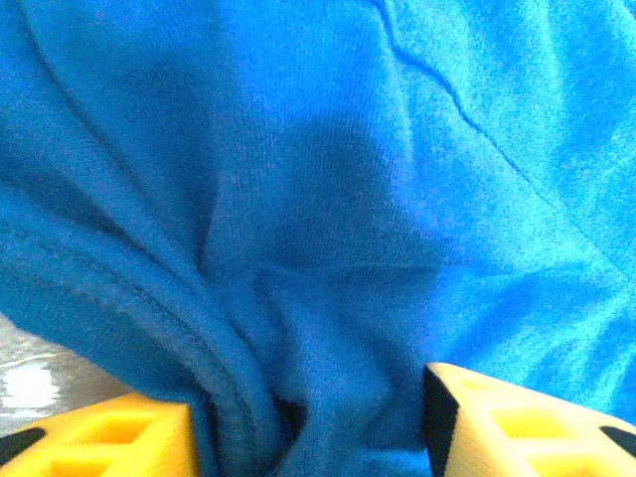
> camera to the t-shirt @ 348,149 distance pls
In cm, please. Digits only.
8.7
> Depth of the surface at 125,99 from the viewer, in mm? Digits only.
82
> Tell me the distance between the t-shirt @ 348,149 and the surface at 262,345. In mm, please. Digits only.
48
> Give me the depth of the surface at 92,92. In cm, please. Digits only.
8.1
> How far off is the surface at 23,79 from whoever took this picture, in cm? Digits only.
7.6
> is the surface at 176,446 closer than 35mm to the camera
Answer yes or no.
No.
